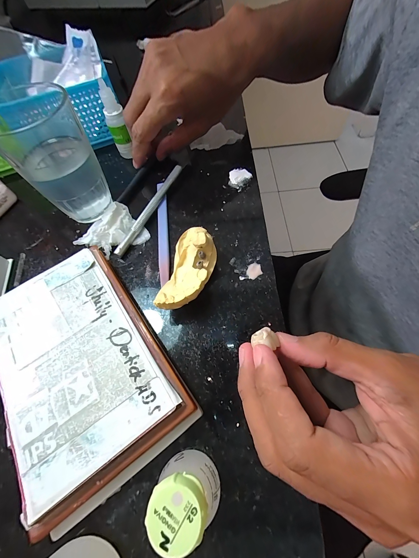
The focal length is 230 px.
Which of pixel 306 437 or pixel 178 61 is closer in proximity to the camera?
pixel 306 437

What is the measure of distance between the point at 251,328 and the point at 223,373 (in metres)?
0.04

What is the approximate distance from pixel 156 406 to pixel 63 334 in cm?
8.2

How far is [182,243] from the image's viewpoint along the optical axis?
183mm

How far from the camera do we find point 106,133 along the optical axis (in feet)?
0.92

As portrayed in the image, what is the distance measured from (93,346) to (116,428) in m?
0.05

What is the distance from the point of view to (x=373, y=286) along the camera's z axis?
0.28 meters

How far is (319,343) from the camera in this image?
12.4cm

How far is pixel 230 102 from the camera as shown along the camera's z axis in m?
0.23

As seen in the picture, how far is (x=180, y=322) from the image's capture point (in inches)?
6.89

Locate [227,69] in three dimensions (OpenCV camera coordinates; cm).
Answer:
(1.6, -18.3, 20.0)

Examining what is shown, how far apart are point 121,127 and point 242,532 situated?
337 mm

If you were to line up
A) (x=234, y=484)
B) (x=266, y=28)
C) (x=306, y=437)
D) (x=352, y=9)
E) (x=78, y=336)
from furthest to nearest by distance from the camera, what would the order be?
(x=352, y=9) → (x=266, y=28) → (x=78, y=336) → (x=234, y=484) → (x=306, y=437)

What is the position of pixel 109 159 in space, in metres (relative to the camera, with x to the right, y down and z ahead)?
(-0.132, -0.157, 0.303)

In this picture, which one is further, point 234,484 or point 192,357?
point 192,357

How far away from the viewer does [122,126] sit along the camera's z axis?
24.3cm

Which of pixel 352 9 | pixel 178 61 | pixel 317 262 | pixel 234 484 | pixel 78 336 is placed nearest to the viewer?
pixel 234 484

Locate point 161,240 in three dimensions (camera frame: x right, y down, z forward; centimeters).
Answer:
(-4.5, -3.6, 21.4)

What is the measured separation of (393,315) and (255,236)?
196mm

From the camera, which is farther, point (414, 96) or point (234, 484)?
point (414, 96)

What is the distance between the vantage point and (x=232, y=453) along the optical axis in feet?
0.44

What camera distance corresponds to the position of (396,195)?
0.23m

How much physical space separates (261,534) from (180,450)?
0.183ft
